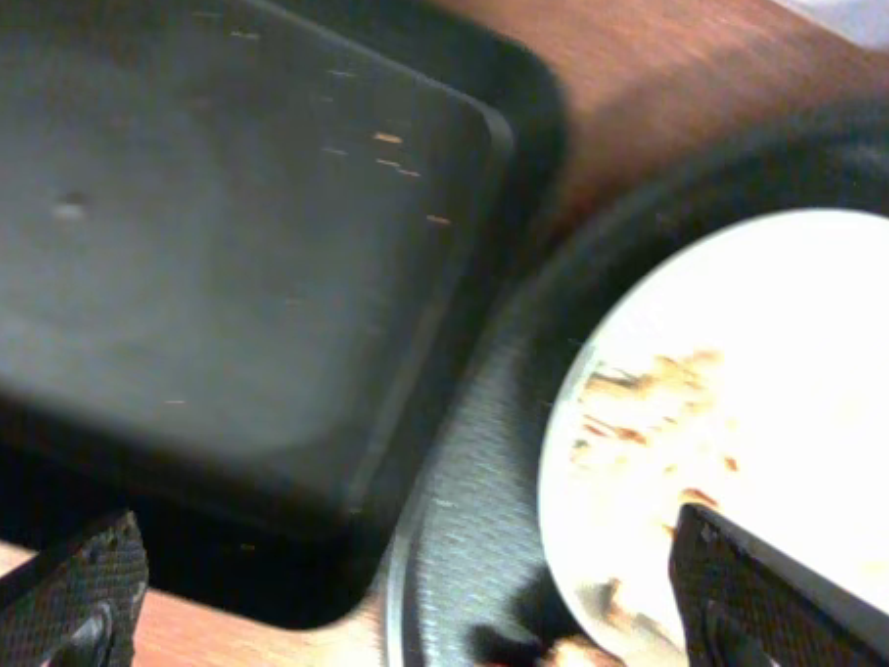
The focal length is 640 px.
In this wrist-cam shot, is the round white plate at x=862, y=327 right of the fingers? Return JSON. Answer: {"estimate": true}
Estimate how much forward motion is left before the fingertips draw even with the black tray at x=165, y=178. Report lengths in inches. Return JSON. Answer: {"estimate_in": 5.3}
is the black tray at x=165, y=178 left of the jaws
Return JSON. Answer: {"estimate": true}
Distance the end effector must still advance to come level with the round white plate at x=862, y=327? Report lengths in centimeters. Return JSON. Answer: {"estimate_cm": 14.1}
